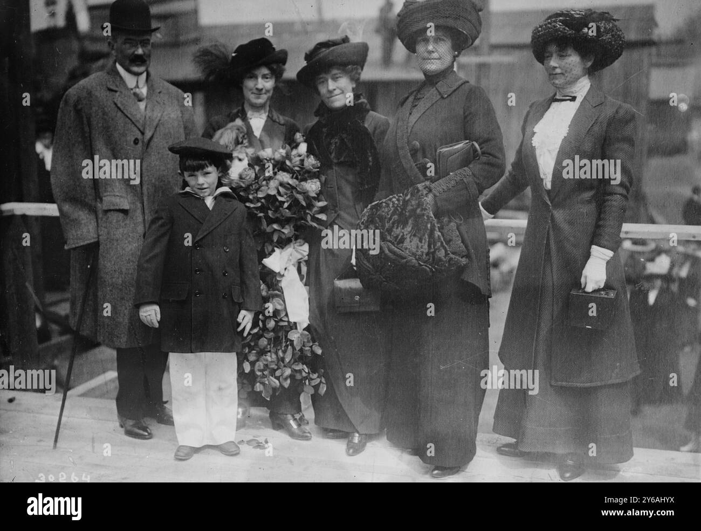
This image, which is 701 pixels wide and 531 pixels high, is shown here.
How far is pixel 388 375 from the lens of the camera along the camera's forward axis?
403cm

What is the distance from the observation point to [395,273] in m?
3.69

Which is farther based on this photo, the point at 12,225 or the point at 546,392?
the point at 12,225

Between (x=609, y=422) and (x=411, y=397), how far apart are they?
1126 mm

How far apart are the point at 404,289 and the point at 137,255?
66.3 inches

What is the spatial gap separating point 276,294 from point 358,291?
514 mm

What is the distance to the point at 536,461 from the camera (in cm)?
397

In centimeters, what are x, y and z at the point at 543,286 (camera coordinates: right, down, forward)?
(110, 12, 381)

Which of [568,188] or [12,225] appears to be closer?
[568,188]

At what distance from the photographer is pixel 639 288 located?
13.1 ft

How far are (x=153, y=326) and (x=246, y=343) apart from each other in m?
0.56

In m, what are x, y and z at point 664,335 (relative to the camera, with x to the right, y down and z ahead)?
(1.86, 0.42, 3.96)

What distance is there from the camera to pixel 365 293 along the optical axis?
391 cm

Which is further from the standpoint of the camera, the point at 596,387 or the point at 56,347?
the point at 56,347

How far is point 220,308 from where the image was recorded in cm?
384

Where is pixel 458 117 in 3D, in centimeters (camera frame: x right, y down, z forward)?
(60, -83, 372)

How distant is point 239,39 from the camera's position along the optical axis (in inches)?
161

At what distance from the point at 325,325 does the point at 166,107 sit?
66.3 inches

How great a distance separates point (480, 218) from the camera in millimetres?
3822

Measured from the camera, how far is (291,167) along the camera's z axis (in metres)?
3.95

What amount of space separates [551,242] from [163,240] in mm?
2216
